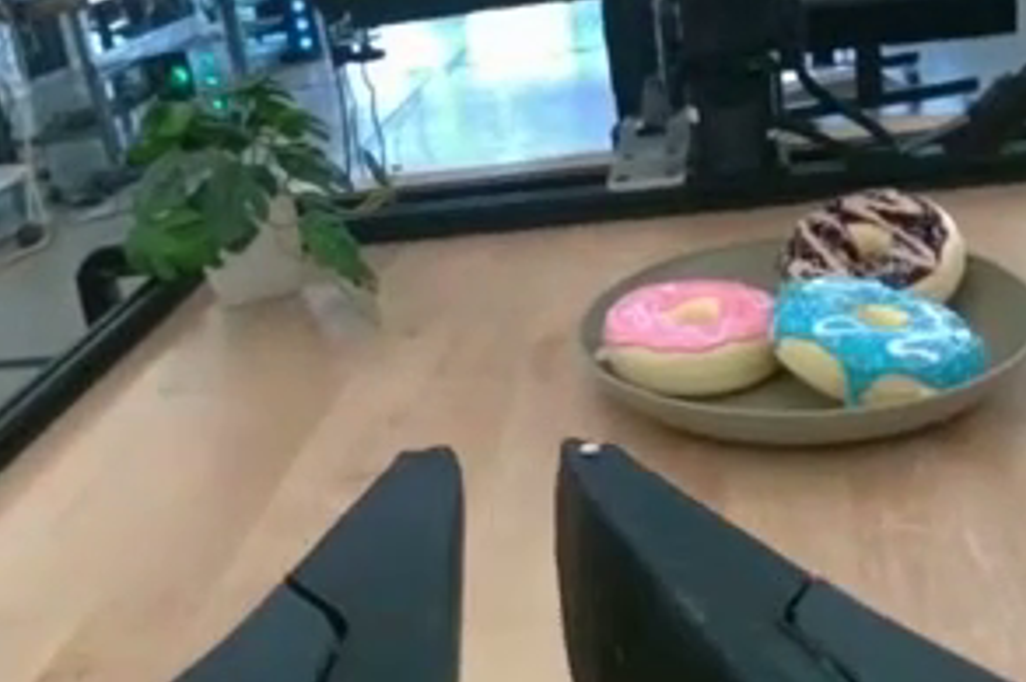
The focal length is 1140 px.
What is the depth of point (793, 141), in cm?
75.8
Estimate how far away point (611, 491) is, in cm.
9.3
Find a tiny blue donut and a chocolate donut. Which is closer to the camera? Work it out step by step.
Tiny blue donut: at (877, 344), depth ≈ 44.7 cm
Chocolate donut: at (884, 239), depth ≈ 53.6 cm
Depths: 44.7 < 53.6
Closer: tiny blue donut
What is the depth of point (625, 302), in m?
0.549
